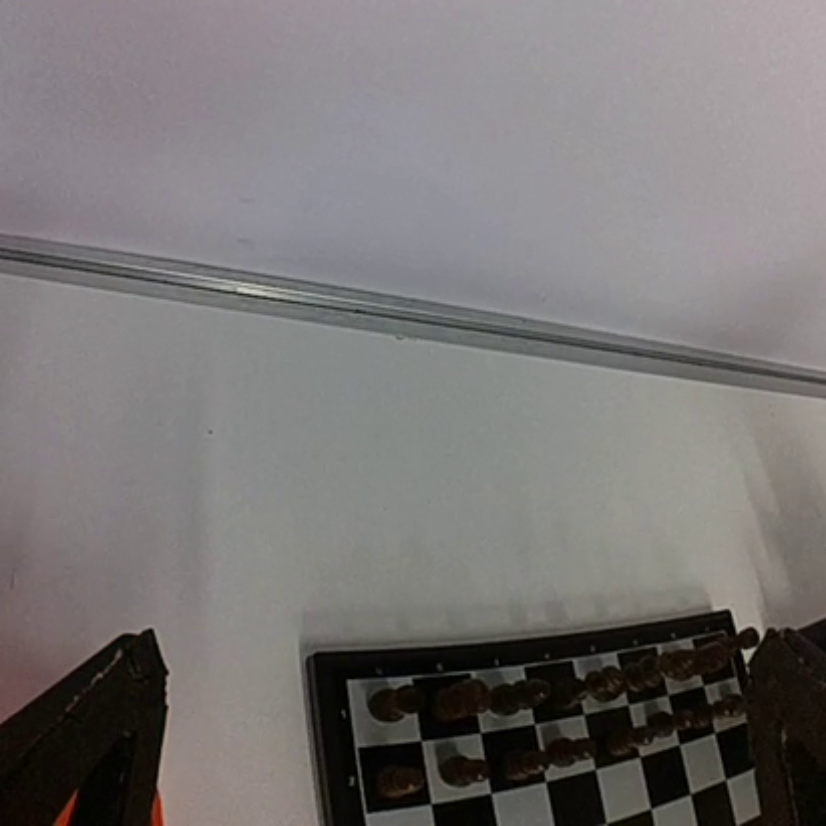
gripper-frame vertical shift to the board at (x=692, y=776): 28.3 centimeters down
fingers to the board forward along the gripper's axis: 11.9 centimeters
side offset from the fingertips to the board: 13.5 centimeters to the right
